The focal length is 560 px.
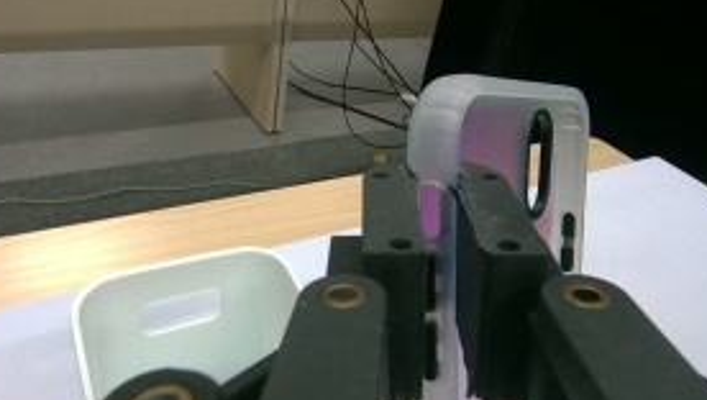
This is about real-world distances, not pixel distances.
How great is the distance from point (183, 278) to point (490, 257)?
0.741ft

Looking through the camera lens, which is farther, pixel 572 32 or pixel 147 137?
pixel 147 137

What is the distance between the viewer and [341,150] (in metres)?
1.90

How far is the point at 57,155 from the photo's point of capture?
163.6 centimetres

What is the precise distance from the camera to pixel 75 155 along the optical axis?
5.413 ft

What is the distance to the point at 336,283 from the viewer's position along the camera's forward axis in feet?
0.25

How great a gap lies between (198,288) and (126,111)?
5.906 ft

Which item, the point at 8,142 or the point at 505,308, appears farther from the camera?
the point at 8,142

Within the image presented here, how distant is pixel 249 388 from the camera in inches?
2.73

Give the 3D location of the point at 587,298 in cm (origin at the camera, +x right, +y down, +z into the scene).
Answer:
(3.0, 1.3, 7.1)

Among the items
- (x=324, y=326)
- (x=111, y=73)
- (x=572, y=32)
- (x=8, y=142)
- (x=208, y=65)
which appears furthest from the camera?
(x=208, y=65)

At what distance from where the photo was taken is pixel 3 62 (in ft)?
6.77

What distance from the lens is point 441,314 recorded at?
9.7 centimetres

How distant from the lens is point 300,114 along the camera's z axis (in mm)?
2063

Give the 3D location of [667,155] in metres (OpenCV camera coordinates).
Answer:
(0.699, -0.099, 1.193)

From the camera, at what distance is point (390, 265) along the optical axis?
8.1 centimetres

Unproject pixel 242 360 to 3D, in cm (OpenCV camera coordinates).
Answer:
(-6.2, 8.9, 31.9)

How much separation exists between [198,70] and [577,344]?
7.751ft

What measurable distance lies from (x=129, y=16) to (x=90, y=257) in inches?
50.13

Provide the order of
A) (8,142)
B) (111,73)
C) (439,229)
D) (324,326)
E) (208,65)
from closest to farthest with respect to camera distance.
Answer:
(324,326) < (439,229) < (8,142) < (111,73) < (208,65)

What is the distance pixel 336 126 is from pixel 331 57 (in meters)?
0.29

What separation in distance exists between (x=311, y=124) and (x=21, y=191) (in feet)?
3.02

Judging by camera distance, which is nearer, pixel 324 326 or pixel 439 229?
pixel 324 326
